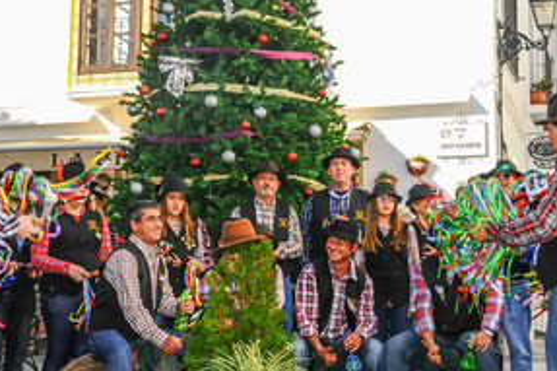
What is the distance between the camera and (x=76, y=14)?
1825 cm

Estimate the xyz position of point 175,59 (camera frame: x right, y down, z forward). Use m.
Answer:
(-1.09, -1.33, 11.24)

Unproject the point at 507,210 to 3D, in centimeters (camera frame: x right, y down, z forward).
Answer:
(127, 14, 596)

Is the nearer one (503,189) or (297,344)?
(503,189)

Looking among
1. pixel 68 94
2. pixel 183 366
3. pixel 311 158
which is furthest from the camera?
pixel 68 94

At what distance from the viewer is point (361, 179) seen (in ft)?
55.6

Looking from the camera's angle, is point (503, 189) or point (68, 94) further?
point (68, 94)

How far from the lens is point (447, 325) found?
735cm

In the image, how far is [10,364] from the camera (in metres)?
8.60

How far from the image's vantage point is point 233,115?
36.1 ft

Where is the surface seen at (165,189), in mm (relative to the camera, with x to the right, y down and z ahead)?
(-874, 29, 8304)

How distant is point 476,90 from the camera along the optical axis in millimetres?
16958

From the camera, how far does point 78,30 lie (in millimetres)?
18265

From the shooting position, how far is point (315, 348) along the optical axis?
24.4ft

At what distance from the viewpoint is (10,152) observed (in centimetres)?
1821

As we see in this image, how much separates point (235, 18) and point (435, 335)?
5.29 m

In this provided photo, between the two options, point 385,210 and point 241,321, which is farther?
point 385,210

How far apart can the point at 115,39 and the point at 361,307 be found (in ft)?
38.3

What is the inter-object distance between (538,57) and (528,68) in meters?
1.74

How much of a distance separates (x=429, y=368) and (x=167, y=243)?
84.3 inches

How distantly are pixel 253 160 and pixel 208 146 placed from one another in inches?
19.0

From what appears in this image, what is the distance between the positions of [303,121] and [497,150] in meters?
6.47

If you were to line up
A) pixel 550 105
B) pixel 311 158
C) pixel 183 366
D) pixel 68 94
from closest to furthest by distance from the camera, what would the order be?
pixel 550 105, pixel 183 366, pixel 311 158, pixel 68 94
